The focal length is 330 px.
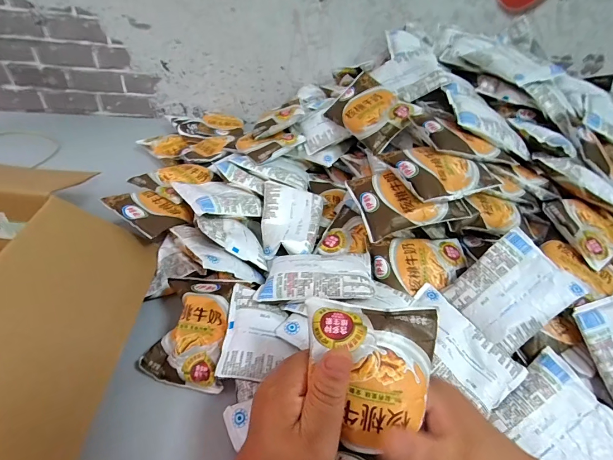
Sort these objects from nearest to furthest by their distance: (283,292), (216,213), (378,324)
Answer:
(378,324)
(283,292)
(216,213)

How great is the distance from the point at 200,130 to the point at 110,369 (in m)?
0.503

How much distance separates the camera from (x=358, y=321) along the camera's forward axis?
238 millimetres

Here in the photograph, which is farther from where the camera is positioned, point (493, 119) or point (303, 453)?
point (493, 119)

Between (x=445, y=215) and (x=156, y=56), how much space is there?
25.84 inches

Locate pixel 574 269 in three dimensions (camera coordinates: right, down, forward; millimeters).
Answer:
(316, 46, 393)

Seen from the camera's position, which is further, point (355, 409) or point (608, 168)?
point (608, 168)

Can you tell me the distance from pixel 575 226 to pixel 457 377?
0.254 m

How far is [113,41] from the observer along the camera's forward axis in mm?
663

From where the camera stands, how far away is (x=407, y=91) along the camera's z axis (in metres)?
0.529

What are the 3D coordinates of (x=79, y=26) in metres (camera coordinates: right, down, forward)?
(-0.442, -0.396, 0.651)

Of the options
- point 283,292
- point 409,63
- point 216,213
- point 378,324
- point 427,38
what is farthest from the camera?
point 427,38

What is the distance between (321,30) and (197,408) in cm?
69.8

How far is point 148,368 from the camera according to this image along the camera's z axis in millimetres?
345

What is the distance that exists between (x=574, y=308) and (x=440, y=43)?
0.496 m

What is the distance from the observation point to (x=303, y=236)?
0.437 m

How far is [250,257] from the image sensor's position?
15.59 inches

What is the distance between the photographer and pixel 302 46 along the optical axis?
0.706m

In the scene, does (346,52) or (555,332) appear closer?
(555,332)

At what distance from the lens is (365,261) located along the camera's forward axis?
1.328ft

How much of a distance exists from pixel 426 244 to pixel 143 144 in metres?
0.536

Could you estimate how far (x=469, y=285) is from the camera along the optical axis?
383mm

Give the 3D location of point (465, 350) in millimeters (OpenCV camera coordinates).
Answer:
(165, 125, 346)
